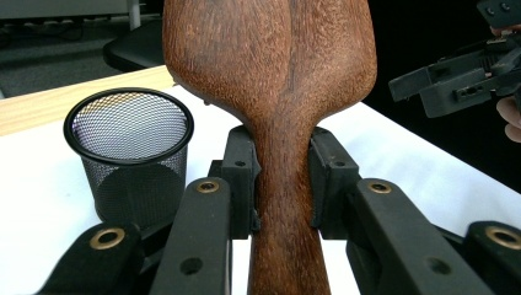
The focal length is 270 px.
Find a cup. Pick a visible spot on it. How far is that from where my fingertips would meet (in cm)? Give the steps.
Where the fingertips would meet: pixel (284, 162), depth ≈ 11.2 cm
Cup: pixel (129, 125), depth ≈ 24.8 cm
Forward = object depth - fingertip depth = 24.8 - 11.2 = 13.6 cm
Right of the fingertips ≈ -13.2 cm
Down from the fingertips ≈ -2.6 cm
Total distance = √(forward² + right² + down²) = √(13.6² + (-13.2)² + (-2.6)²) = 19.1 cm
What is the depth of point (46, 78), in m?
1.321
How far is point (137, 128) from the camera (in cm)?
25.3
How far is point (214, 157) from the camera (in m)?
0.324
